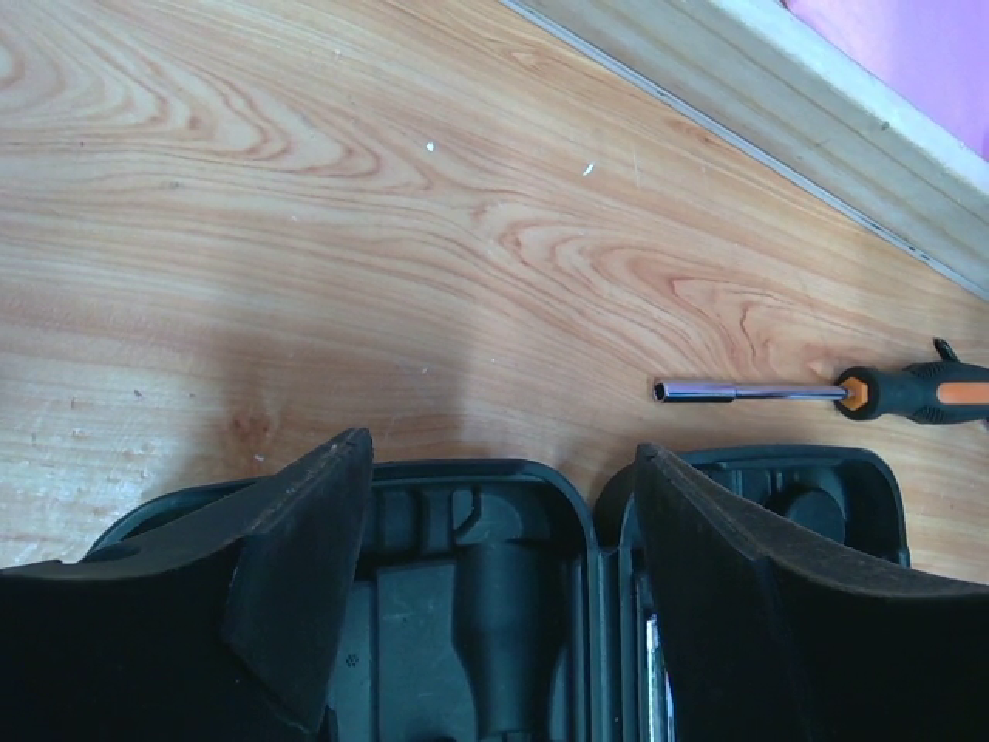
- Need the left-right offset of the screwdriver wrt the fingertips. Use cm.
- 19.6 centimetres right.
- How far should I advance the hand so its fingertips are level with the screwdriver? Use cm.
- 9.2 centimetres.
